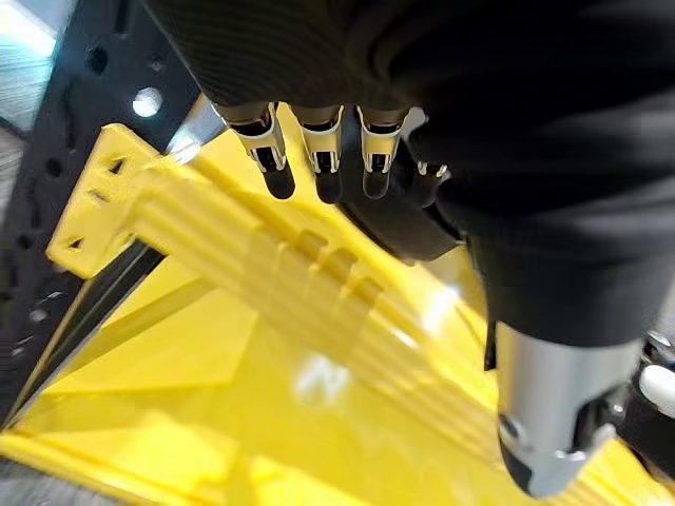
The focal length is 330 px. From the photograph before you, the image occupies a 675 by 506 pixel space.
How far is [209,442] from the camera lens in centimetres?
44.4

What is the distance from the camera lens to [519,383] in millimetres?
71

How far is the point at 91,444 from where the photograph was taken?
0.355m

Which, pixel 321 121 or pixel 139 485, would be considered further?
pixel 139 485

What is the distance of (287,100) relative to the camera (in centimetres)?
8.7

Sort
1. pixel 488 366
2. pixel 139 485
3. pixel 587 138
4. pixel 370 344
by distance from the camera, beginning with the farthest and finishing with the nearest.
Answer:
pixel 139 485 → pixel 370 344 → pixel 488 366 → pixel 587 138

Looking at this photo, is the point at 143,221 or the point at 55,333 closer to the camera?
the point at 143,221

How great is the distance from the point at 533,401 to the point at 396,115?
106 millimetres

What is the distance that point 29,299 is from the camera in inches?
7.55

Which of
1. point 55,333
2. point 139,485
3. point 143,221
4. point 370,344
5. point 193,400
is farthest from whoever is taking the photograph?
point 193,400

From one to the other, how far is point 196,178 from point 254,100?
64 millimetres

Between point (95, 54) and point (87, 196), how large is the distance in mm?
57

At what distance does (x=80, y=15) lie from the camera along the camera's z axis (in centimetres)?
11.2

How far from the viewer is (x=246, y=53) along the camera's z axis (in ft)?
0.234

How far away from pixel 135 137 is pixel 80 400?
0.376 m

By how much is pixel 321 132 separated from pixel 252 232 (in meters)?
0.053

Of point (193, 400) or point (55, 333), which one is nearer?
point (55, 333)

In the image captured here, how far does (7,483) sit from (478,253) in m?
0.659

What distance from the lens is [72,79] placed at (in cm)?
12.3

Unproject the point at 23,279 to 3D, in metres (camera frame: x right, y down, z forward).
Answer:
(-0.177, 0.004, 0.181)

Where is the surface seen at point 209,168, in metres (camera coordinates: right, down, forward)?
(-0.059, -0.046, 0.146)

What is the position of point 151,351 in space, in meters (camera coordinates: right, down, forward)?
(-0.268, 0.110, 0.460)

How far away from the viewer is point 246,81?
8.1 centimetres
